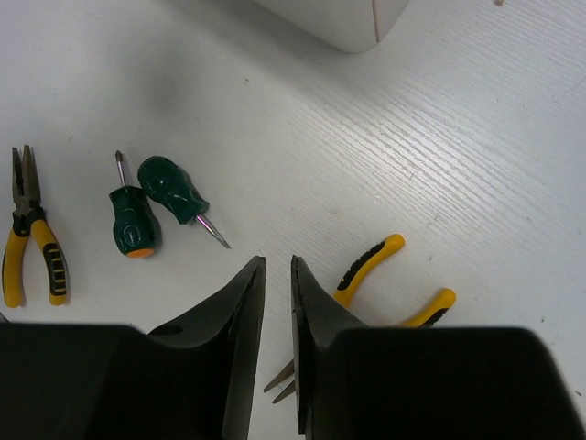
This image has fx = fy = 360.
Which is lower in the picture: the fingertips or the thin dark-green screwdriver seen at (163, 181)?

The fingertips.

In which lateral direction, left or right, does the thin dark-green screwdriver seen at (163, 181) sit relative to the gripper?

Left.

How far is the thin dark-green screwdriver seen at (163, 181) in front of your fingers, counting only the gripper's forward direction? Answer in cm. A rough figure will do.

Around 13 centimetres.

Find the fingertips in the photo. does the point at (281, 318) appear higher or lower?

Lower.

